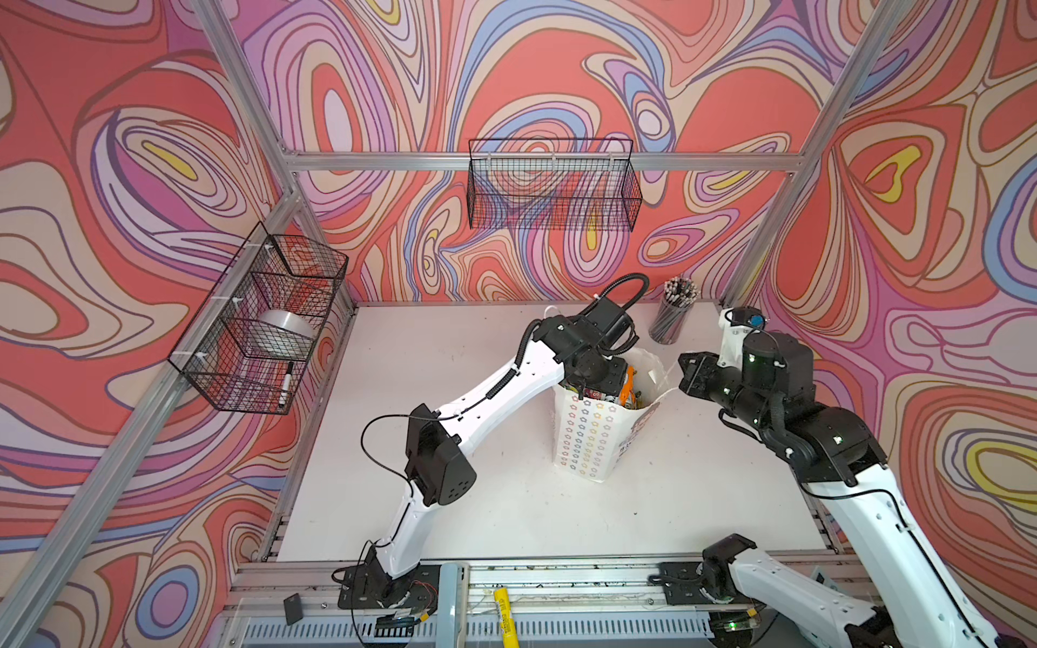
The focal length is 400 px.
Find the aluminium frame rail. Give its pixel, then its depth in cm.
(475, 161), 90.1 cm
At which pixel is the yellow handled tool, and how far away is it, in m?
(501, 594), 0.719 m
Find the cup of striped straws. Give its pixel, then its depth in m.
(681, 293), 1.016 m
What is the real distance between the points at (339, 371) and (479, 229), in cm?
54.3
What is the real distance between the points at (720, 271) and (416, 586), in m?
1.149
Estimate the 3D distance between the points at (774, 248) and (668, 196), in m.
0.329
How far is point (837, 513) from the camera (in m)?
0.428
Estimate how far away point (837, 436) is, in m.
0.422
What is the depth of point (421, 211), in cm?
104.8
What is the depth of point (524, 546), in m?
0.793
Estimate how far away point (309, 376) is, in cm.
104.7
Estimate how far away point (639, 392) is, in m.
0.881
